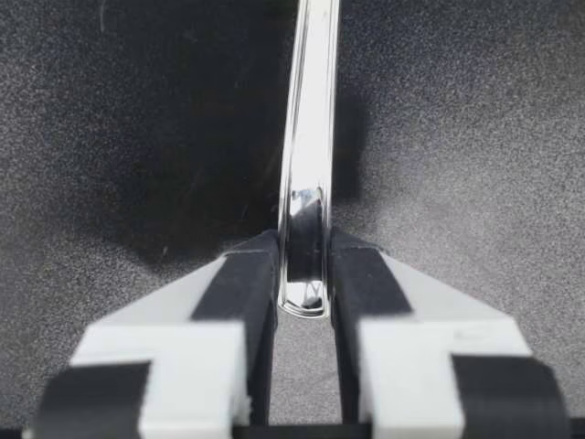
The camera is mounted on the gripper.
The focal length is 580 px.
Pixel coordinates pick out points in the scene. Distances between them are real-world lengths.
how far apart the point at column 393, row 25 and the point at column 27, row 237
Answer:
4.7 in
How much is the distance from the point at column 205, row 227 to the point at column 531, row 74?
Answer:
4.2 in
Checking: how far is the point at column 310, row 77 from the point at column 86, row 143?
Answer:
2.5 in
